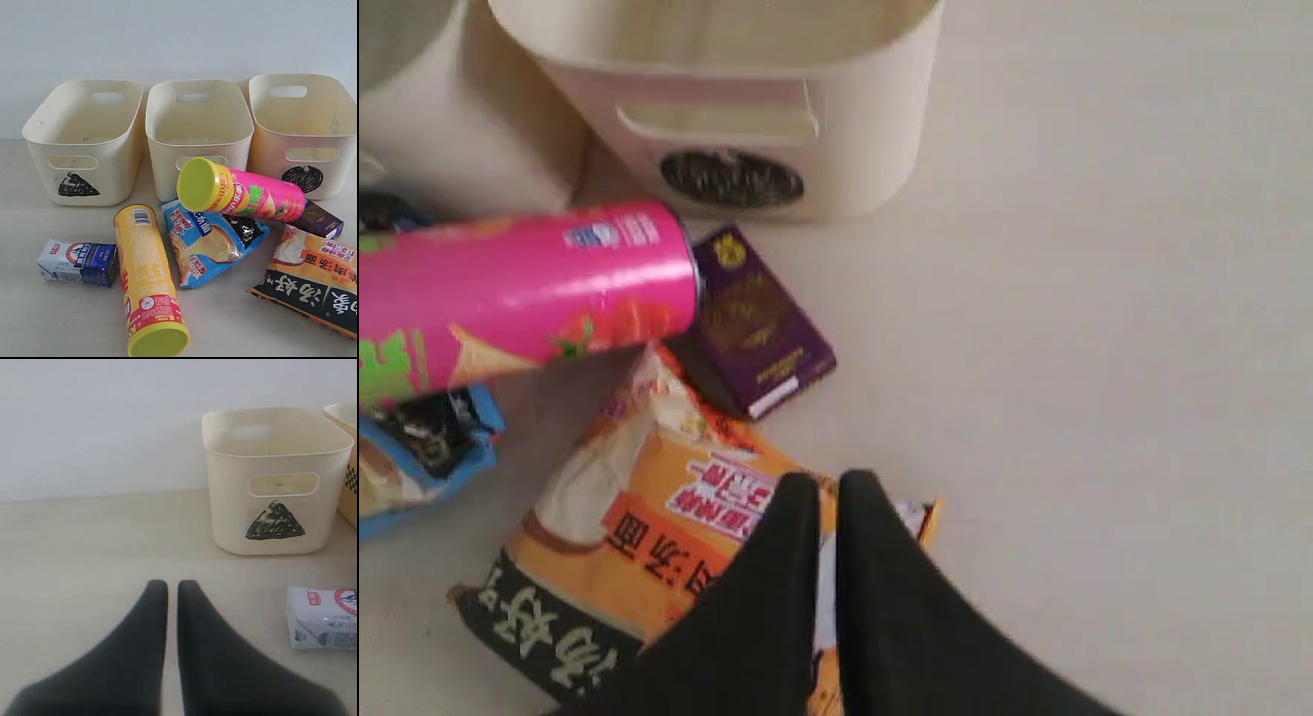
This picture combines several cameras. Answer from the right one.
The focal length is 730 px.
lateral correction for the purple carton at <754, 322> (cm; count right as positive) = -3
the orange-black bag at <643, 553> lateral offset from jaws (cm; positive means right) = -7
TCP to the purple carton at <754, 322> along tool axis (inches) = 9
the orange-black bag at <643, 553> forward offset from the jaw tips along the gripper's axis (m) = 0.15
